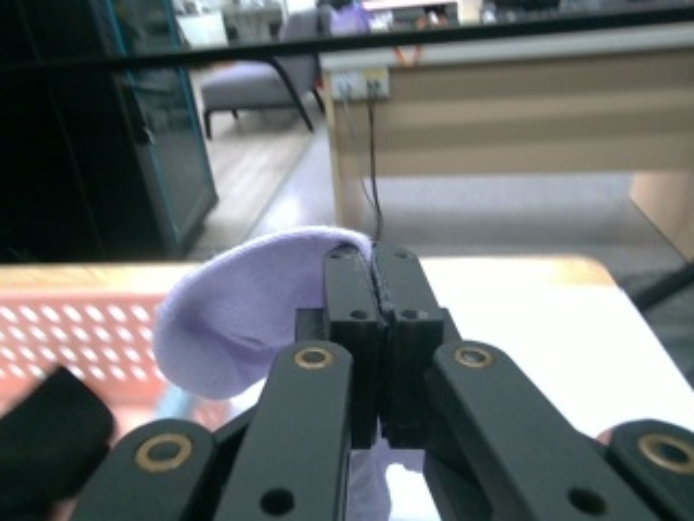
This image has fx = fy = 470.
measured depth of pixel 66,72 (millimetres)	1127
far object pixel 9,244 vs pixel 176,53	pixel 9,244
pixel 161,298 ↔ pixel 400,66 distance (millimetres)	1258
